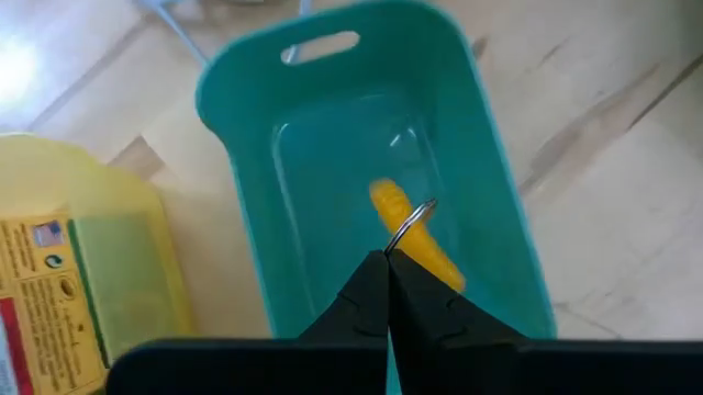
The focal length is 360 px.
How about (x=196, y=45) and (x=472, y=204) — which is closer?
(x=472, y=204)

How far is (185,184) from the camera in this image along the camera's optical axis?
0.624 feet

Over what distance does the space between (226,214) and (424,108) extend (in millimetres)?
116

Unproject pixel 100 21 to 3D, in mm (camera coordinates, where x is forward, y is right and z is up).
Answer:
(198, -143, 101)

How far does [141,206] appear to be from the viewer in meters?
0.17

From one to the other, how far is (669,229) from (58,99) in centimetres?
33.2

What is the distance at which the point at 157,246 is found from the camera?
0.17 metres

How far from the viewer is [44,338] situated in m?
0.12

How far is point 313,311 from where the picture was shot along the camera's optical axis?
18.1cm

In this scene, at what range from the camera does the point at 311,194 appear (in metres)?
0.18

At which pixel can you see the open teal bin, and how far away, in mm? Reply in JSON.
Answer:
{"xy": [363, 165], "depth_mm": 184}

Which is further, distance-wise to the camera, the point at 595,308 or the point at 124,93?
the point at 124,93

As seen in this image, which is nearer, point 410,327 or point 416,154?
point 410,327

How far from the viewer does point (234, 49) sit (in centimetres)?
13.3

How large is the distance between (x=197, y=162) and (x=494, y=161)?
0.490 feet

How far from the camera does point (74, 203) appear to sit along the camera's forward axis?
0.462 feet

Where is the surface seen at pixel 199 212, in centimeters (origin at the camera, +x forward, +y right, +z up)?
(18.9, -8.3, -0.6)

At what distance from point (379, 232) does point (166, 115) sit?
0.433 feet
